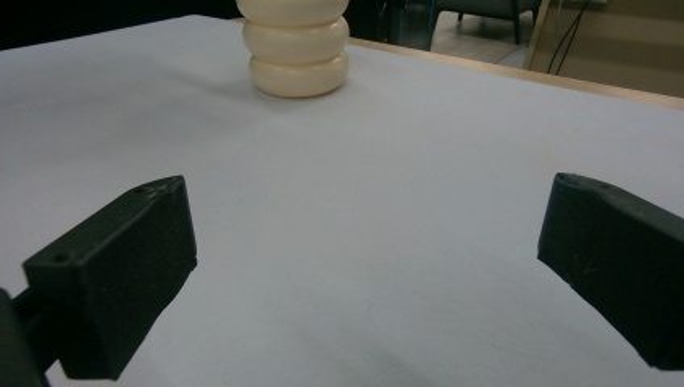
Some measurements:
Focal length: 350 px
(1) How far is the surface at (397, 41) from where the picture was taken in m?
Solution: 1.66
(2) Is the surface at (555, 24) or the surface at (665, 305) the nearer one?
Solution: surface at (665, 305)
(3) Tell me the distance between the camera and the surface at (496, 136). (in m)
Solution: 0.28
(4) What's farther from the viewpoint: the surface at (218, 133) or the surface at (252, 271)?
Solution: surface at (218, 133)
